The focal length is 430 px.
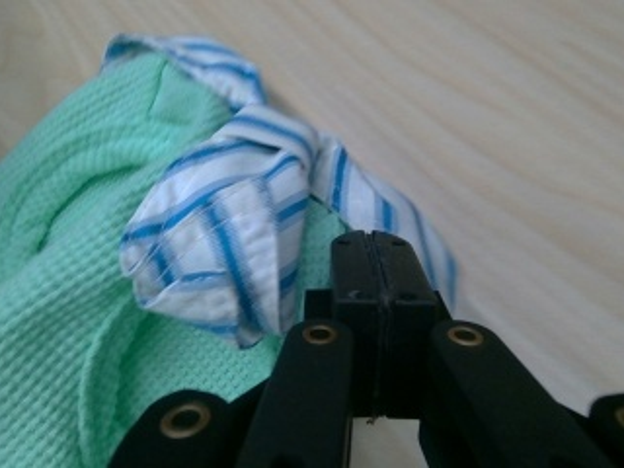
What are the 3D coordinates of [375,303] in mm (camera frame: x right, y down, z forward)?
(11, 12, 73)

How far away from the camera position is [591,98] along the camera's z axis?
0.157 m

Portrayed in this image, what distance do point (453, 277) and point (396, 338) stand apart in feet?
0.215

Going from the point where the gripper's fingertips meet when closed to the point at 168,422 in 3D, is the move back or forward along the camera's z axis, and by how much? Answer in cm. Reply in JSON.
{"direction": "back", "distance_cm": 5.6}

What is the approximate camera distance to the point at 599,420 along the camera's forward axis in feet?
0.173

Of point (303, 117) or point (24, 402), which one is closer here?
point (24, 402)

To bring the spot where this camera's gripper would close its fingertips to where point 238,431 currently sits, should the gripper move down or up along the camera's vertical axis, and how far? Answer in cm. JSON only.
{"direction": "down", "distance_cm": 2.1}

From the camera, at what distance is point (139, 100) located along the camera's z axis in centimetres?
14.8

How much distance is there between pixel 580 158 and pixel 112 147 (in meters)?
0.160

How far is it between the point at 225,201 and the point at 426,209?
6.9 centimetres

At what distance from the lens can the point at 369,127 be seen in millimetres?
158

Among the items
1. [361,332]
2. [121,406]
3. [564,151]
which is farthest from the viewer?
[564,151]

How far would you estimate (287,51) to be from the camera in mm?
177

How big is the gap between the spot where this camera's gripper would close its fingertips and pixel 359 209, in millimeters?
17

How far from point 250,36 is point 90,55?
69 millimetres

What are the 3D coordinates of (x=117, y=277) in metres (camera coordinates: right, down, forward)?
(-0.050, 0.011, 0.111)

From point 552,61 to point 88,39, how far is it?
0.197 m

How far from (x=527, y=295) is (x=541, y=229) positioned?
0.079ft

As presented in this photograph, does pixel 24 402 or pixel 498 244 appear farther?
pixel 498 244

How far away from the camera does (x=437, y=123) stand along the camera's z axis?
0.157 metres

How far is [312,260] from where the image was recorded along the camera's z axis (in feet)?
0.380

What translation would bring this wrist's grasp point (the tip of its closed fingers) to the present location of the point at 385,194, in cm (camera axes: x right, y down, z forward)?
(1.0, -1.8, 1.4)

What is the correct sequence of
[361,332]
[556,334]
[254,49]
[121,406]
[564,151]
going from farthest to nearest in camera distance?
1. [254,49]
2. [564,151]
3. [556,334]
4. [121,406]
5. [361,332]

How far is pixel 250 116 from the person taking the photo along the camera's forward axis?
0.418 feet

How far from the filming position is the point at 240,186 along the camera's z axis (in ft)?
0.368

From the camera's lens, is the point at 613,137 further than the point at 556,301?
Yes

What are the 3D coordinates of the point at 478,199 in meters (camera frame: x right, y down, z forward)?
(0.057, -0.012, 0.142)
